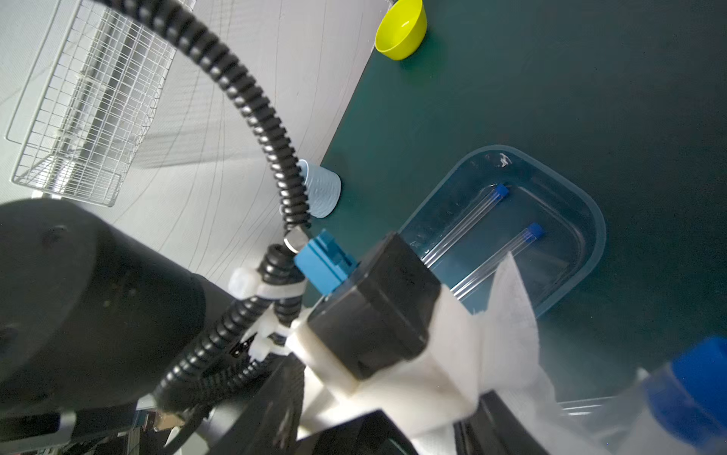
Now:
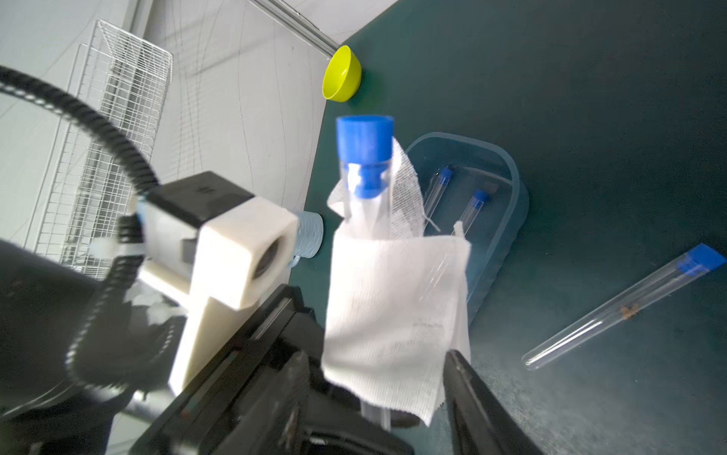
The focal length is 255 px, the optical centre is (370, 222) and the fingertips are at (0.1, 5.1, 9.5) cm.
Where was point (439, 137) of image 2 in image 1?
[515, 155]
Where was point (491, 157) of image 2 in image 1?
[571, 200]
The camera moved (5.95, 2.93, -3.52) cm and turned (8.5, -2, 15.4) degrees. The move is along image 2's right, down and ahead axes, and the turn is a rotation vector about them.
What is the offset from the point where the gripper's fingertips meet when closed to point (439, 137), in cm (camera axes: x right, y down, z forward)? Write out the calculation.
Same point in image 1: (515, 155)
Lens distortion: small
Corrected for the turn = (515, 155) rotated by (-8.5, 2, -15.4) degrees = (503, 157)
Parallax in x = 503 − 439 = 64 px
Pixels from centre = 503 − 370 = 133 px
Depth = (focal length × move right − pixels from centre × move ahead) / parallax = (255 × 5.95 − 133 × (-3.52)) / 64 = (1517.25 − (-468.16)) / 64 = 1985.41 / 64 = 31.0 cm
Right of the camera ≈ 8.4 cm
Down from the camera ≈ -9.6 cm
Offset = (right, down, depth) − fingertips = (8.4, -9.6, 31.0) − (0.1, 5.1, 9.5) = (8.3, -14.7, 21.5) cm
Between the fingers? no
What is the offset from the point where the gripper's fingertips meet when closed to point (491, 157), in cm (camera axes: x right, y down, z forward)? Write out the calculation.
Same point in image 1: (571, 200)
Lens distortion: small
Corrected for the turn = (571, 200) rotated by (-8.5, 2, -15.4) degrees = (574, 183)
Parallax in x = 574 − 491 = 83 px
Pixels from centre = 574 − 370 = 204 px
Depth = (focal length × move right − pixels from centre × move ahead) / parallax = (255 × 5.95 − 204 × (-3.52)) / 83 = (1517.25 − (-718.08)) / 83 = 2235.33 / 83 = 26.9 cm
Right of the camera ≈ 12.8 cm
Down from the camera ≈ -6.5 cm
Offset = (right, down, depth) − fingertips = (12.8, -6.5, 26.9) − (0.1, 5.1, 9.5) = (12.7, -11.6, 17.4) cm
Between the fingers? no
